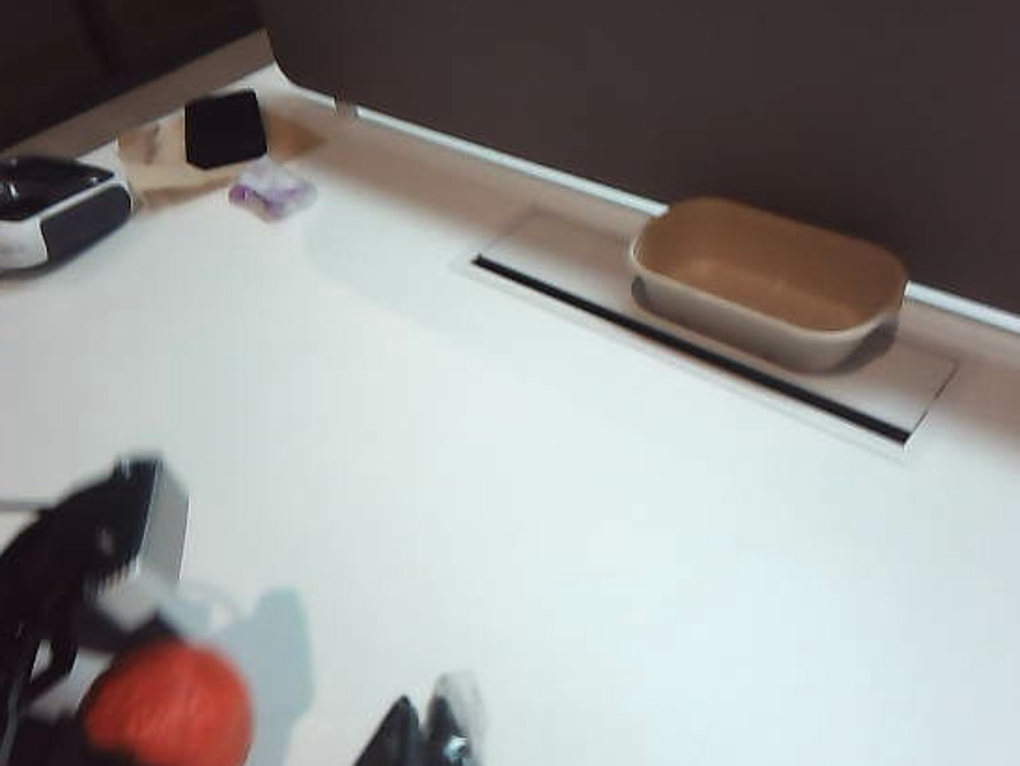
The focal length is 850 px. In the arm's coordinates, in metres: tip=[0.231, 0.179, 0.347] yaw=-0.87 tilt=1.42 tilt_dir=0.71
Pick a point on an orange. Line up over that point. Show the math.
Orange: at (170, 703)
Going straight down, the gripper lands: below the picture
Offset right in the picture ≈ -0.160 m
Offset up in the picture ≈ 0.136 m
Picture right, in the arm's axes = (cos(yaw), sin(yaw)) = (cos(-0.87), sin(-0.87)) = (0.645, -0.764)
Picture up, in the arm's axes = (-sin(yaw), cos(yaw)) = (0.764, 0.645)
Move = offset right * picture right + offset up * picture up = -0.160 * (0.645, -0.764) + 0.136 * (0.764, 0.645) = (0.001, 0.210) m
Target = tip + move = (0.231, 0.179) + (0.001, 0.210) = (0.232, 0.389) m
Distance to move = sqrt(0.001^2 + 0.210^2) = 0.210 m
Lined up before moving (within 0.02 m)? 0.210 >= 0.02, so no
